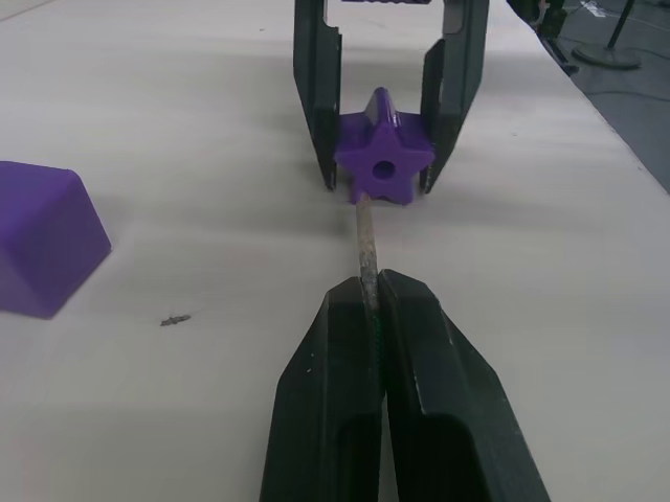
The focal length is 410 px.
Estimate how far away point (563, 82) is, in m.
0.243
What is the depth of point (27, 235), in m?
0.098
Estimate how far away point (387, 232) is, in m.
0.138
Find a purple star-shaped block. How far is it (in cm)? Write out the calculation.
Location: (384, 146)
Opposite edges: (365, 109), (404, 204)
Size in the image = √((404 − 365)² + (204 − 109)²) = 103 px
Real size ≈ 3.6 cm
Distance = focal length × real size / size in the image = 410 × 3.6 / 103 = 14.3 cm
